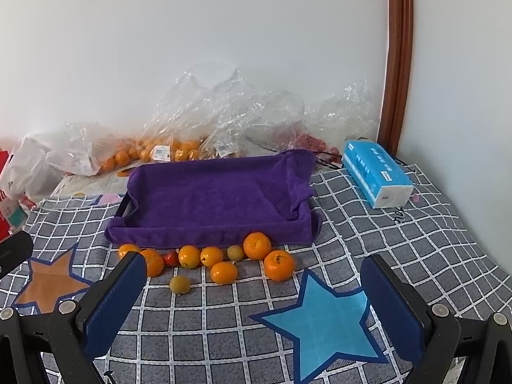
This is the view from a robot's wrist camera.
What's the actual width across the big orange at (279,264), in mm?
Around 42 mm, I'd say.

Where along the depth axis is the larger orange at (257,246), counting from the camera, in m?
0.344 m, roughly.

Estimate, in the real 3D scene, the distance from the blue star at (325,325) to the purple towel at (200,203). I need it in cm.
Roughly 30.1 cm in a straight line.

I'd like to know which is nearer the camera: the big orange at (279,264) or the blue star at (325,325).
The blue star is nearer the lens.

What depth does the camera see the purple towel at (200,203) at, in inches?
Its depth is about 18.0 in.

